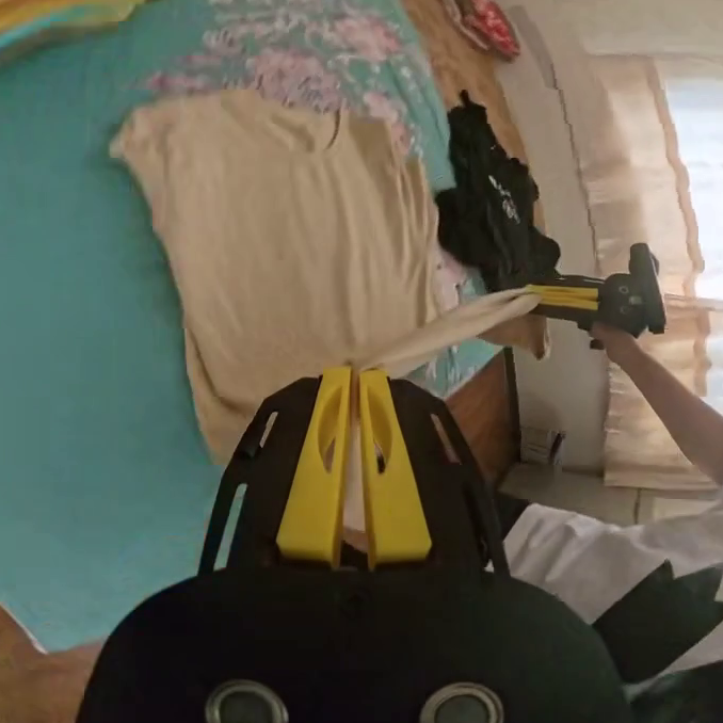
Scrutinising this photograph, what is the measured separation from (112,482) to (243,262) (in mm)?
328

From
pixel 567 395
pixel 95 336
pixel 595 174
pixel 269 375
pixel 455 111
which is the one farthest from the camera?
pixel 567 395

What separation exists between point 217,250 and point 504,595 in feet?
1.379

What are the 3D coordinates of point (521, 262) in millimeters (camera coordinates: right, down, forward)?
(574, -356, 958)

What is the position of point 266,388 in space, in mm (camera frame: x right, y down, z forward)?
(-131, 37, 400)

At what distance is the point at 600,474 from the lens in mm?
2154

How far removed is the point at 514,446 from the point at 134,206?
3.270 metres

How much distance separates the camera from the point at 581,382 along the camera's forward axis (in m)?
1.987

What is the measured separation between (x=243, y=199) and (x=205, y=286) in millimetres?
138

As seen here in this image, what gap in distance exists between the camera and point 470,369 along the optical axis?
30.97 inches

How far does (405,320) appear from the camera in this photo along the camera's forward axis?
1.961ft

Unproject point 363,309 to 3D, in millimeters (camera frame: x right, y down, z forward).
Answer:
(3, -90, 520)

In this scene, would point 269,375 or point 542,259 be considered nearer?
point 269,375

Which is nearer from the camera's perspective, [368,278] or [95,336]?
[95,336]

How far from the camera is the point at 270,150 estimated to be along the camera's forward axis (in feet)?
1.271

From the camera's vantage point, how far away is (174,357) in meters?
0.325

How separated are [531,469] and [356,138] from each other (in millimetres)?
3077

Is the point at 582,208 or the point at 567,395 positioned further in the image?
the point at 567,395

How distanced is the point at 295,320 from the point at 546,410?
2.585 m

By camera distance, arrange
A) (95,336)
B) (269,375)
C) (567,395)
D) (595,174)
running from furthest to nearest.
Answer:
1. (567,395)
2. (595,174)
3. (269,375)
4. (95,336)

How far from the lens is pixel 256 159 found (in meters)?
0.375

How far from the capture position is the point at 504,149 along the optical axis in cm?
108.2

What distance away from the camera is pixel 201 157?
320 mm
